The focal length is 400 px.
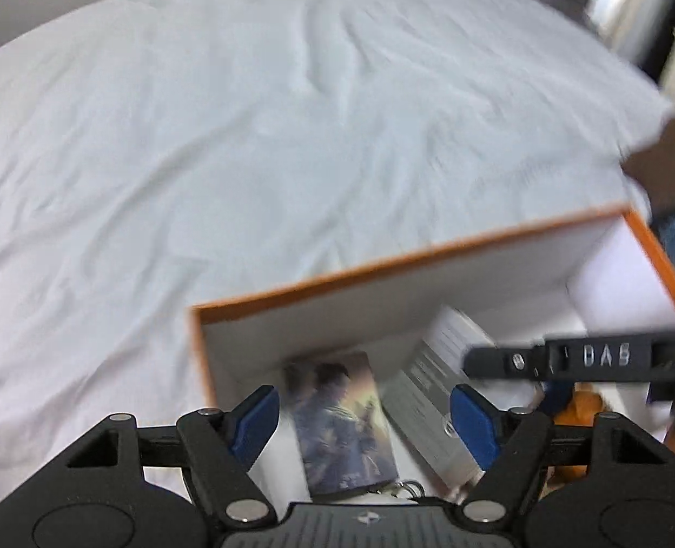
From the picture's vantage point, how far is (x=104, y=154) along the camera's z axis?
42.0cm

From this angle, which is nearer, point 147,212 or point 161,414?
point 161,414

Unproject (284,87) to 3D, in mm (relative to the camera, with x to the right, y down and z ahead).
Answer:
(-73, -248, 498)

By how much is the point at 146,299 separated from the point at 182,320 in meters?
0.041

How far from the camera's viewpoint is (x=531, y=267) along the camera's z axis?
0.270 m

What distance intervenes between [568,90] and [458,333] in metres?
0.612

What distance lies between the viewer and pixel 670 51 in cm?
139.5

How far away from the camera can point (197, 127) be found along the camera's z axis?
0.445 metres

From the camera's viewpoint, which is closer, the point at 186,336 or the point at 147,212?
the point at 186,336

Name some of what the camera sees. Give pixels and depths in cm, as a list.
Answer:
- bed (203,153): 42.0 cm

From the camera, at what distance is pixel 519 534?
0.051m

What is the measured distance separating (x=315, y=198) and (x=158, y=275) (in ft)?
0.538

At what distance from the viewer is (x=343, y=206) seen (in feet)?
1.259

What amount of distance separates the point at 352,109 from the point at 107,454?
0.474m

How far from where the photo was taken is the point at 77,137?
44.3 centimetres

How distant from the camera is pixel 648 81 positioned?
0.718 meters

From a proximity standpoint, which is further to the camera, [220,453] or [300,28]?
[300,28]

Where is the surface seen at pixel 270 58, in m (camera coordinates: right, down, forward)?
(-0.107, -0.327, 0.548)
